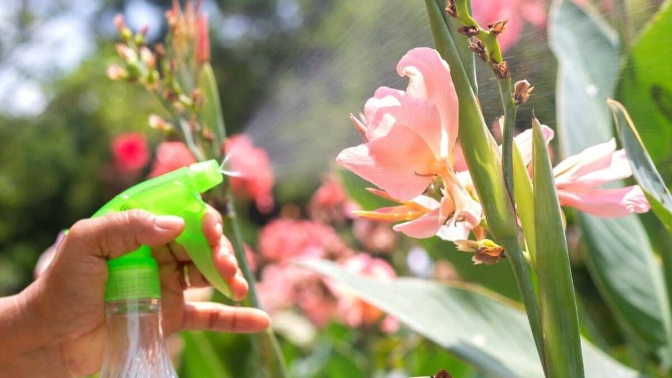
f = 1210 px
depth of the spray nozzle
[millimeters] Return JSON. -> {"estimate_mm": 765}
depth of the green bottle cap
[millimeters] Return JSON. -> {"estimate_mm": 760}
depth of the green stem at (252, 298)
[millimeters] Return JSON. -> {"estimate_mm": 950}
